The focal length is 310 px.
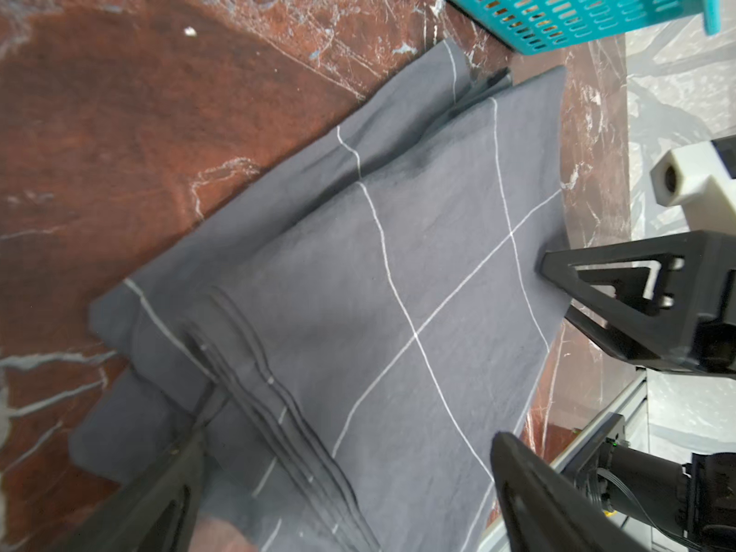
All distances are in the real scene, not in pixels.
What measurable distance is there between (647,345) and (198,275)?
243 millimetres

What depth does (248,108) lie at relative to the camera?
4.33 inches

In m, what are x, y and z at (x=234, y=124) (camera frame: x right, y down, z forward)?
(-0.048, -0.051, 0.107)

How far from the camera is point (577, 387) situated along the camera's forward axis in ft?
1.15

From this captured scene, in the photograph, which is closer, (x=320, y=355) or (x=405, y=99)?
(x=320, y=355)

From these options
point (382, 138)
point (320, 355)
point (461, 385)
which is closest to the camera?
point (320, 355)

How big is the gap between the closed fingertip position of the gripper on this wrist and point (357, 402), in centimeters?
3.9

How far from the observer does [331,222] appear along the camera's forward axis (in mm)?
124

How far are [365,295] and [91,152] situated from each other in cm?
10.1

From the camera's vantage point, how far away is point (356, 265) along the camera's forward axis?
0.432 ft

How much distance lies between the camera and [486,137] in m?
0.18

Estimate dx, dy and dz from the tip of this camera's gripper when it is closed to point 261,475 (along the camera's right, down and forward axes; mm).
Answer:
(-30, 15, 10)

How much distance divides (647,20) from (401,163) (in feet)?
0.65

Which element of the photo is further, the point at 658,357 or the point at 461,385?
the point at 658,357

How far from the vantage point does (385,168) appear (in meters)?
0.14

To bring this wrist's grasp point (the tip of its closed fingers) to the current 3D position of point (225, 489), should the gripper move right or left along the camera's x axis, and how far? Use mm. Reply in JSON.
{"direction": "left", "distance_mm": 41}

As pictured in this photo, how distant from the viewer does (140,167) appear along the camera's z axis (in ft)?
0.29

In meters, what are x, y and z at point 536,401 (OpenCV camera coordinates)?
(0.141, 0.099, 0.274)

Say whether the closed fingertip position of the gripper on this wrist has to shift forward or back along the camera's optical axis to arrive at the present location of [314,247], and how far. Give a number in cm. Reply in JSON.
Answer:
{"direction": "forward", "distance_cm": 2.4}

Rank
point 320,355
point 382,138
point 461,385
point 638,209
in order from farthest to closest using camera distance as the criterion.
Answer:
point 638,209
point 461,385
point 382,138
point 320,355

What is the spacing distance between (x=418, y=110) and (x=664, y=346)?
0.19 meters

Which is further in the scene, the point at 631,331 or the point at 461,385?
the point at 631,331

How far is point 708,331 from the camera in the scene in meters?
0.19

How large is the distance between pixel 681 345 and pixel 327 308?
19.9 centimetres

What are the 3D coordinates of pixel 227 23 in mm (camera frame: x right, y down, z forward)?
(-50, -84, 105)

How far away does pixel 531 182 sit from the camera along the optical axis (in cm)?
22.7

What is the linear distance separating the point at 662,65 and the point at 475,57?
23.39 inches
